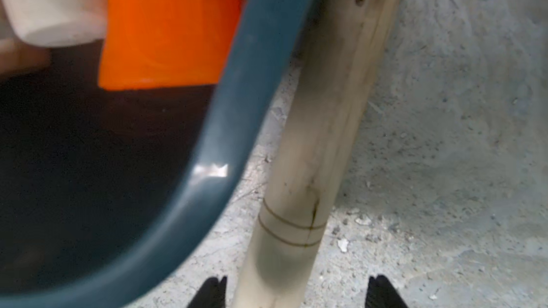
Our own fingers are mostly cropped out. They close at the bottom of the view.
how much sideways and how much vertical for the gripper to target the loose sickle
right 0.8 cm / up 3.8 cm
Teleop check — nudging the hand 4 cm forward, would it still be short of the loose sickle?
no
